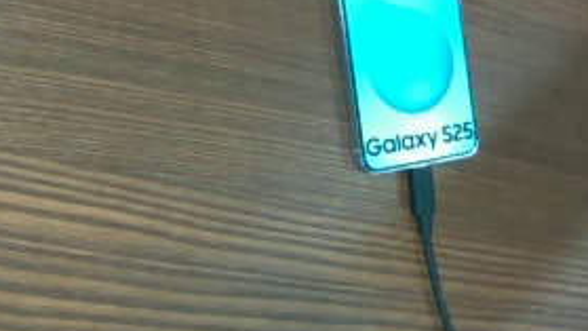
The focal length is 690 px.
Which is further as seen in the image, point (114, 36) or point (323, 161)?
point (323, 161)

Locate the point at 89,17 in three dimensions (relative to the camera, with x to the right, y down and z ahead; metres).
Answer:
(-0.086, -0.062, 0.278)

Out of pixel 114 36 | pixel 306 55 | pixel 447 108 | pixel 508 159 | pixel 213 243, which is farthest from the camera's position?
pixel 508 159

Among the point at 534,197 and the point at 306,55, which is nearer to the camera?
the point at 306,55

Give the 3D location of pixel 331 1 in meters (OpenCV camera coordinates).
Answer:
(0.017, -0.079, 0.333)

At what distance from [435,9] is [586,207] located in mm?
152

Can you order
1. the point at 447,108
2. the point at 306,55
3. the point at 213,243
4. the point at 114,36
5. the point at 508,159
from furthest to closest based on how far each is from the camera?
the point at 508,159 > the point at 447,108 > the point at 306,55 > the point at 213,243 > the point at 114,36

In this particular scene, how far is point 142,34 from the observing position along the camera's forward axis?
28.9 cm

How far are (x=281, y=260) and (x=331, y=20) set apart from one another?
0.117 metres

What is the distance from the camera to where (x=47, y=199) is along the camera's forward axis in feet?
0.885

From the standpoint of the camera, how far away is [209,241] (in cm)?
30.4

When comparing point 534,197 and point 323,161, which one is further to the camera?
point 534,197

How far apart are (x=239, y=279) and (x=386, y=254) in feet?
0.263

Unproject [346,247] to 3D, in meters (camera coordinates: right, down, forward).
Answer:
(0.024, 0.039, 0.338)

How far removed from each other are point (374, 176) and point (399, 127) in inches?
1.05

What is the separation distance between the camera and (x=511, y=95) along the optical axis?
386mm

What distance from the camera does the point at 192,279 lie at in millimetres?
300

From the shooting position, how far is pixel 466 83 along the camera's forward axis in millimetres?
361

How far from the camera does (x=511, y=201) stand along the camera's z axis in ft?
1.269

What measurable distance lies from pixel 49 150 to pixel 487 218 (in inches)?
9.10

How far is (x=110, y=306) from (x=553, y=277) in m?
0.249

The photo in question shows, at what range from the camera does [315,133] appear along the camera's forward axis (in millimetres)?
329

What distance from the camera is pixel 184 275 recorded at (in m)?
0.298
